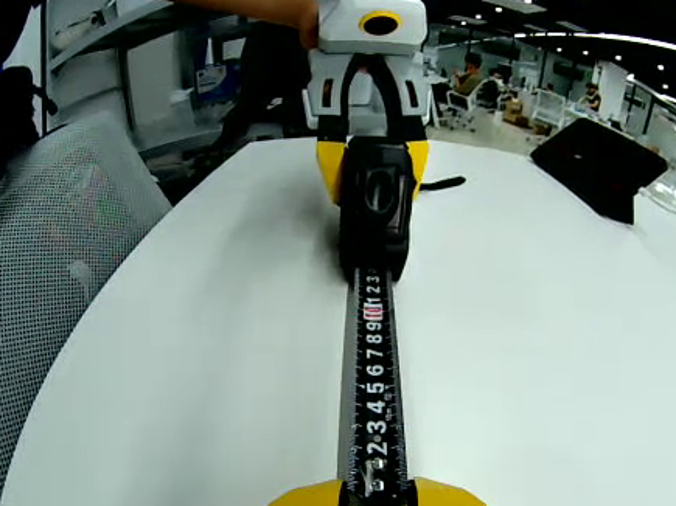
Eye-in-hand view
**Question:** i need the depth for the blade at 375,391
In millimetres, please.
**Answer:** It's about 133 mm away.

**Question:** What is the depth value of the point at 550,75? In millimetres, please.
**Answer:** Looks like 4153 mm.

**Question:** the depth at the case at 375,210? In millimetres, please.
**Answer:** 195 mm or so.

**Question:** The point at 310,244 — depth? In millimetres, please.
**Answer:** Depth: 262 mm.

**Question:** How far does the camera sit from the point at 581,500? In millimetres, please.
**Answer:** Somewhere near 86 mm.

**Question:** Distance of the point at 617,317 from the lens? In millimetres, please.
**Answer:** It's about 184 mm away.

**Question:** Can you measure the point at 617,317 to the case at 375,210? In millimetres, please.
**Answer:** Estimated: 204 mm.

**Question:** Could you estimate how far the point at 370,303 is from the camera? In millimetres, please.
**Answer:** Roughly 180 mm from the viewpoint.

